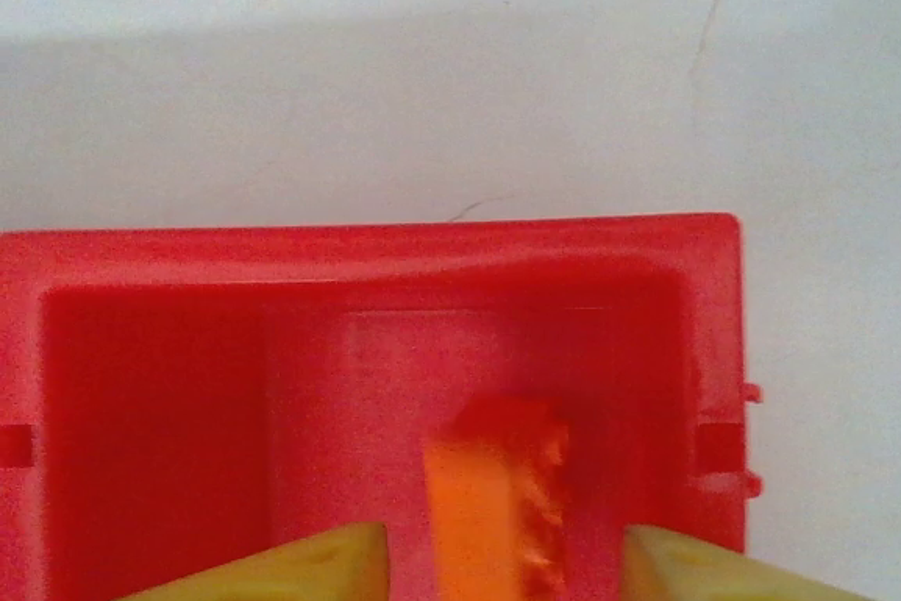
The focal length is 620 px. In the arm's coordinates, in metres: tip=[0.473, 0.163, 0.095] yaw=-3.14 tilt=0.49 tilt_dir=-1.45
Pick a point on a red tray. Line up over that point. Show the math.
Red tray: pixel (158, 288)
Spot straight below the gripper: (513, 508)
Offset right in the picture ≈ -0.055 m
Offset up in the picture ≈ 0.040 m
Picture right, in the arm's axes = (cos(yaw), sin(yaw)) = (cos(-3.14), sin(-3.14)) = (-1.000, -0.002)
Picture up, in the arm's axes = (-sin(yaw), cos(yaw)) = (0.002, -1.000)
Move = offset right × picture right + offset up × picture up = -0.055 × (-1.000, -0.002) + 0.040 × (0.002, -1.000) = (0.055, -0.040) m
Target = tip + move = (0.473, 0.163) + (0.055, -0.040) = (0.528, 0.123) m
Distance to move = √(0.055² + (-0.040)²) = 0.068 m
Lined up to begin with (within 0.02 m)? 0.068 ≥ 0.02, so no
